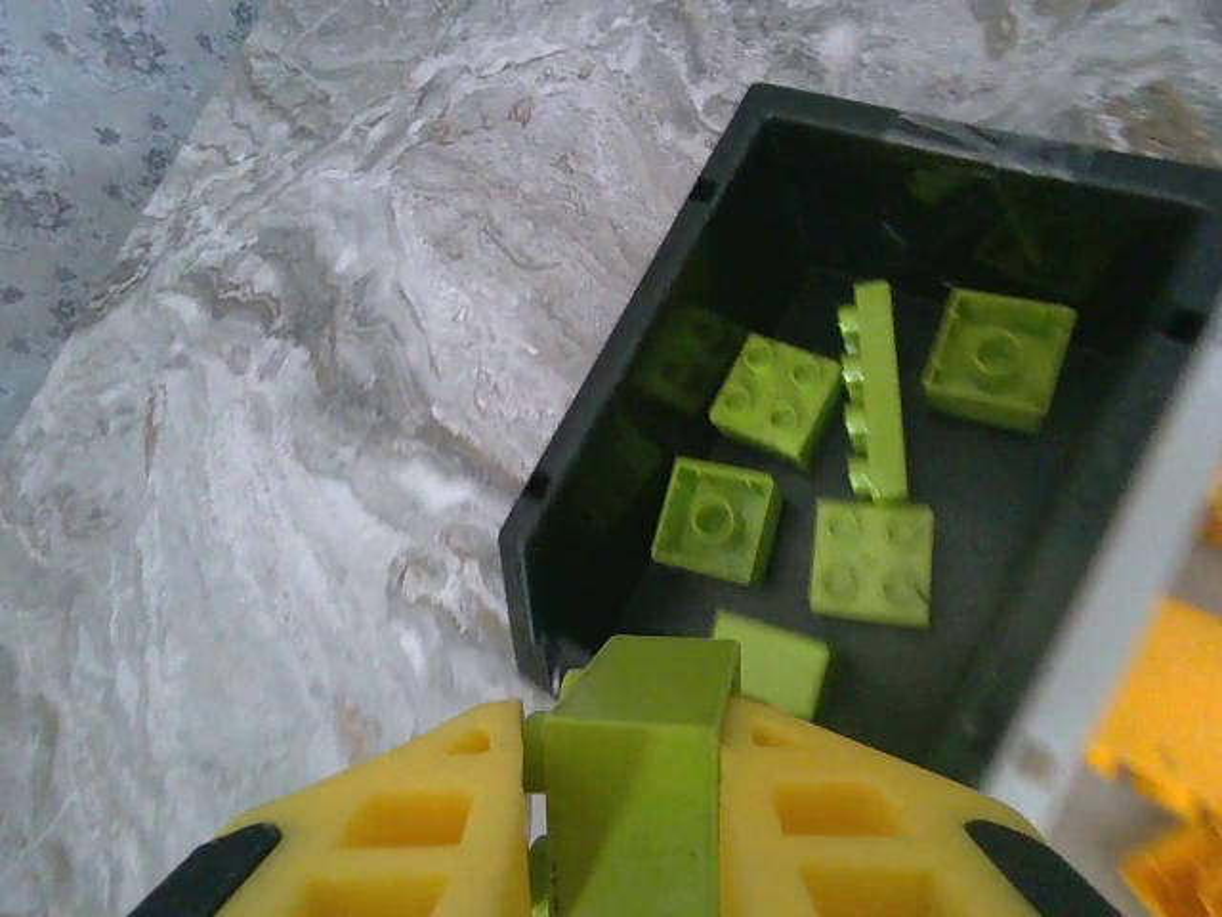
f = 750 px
The depth at the green lego near (722, 507) is 22.7 cm.
The green lego near (722, 507) measures 3.4 cm across.
